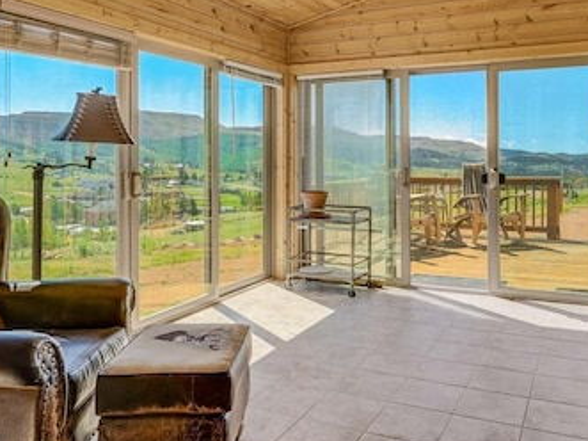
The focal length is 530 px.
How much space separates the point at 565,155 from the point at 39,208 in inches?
150

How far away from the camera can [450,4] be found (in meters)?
4.35

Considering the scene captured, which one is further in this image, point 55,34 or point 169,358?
point 55,34

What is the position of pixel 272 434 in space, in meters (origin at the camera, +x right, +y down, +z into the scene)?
(-0.08, 0.92, 2.46)

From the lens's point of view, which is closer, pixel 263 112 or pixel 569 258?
pixel 569 258

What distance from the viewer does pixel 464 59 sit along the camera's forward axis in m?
4.33

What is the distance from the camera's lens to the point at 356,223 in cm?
486

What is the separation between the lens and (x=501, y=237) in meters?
4.51

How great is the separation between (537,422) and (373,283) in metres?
2.59

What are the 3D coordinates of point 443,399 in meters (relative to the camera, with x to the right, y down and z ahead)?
(0.76, 0.88, 2.70)

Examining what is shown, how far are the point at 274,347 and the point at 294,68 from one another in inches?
112

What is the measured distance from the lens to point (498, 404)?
261cm

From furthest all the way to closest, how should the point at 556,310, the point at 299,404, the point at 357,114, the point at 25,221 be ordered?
the point at 357,114
the point at 556,310
the point at 25,221
the point at 299,404

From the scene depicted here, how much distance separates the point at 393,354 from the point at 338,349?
35 centimetres

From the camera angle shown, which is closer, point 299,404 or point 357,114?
point 299,404

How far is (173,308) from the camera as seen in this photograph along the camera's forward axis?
4245 millimetres

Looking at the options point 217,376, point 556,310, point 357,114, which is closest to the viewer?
point 217,376

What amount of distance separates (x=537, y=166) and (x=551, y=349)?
1677 mm

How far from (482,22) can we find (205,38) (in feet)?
7.60

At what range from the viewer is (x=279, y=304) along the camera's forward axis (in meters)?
4.48

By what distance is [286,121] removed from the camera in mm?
5284

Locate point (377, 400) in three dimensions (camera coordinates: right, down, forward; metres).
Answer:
(0.43, 0.88, 2.71)

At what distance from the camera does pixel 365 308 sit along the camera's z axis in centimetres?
429
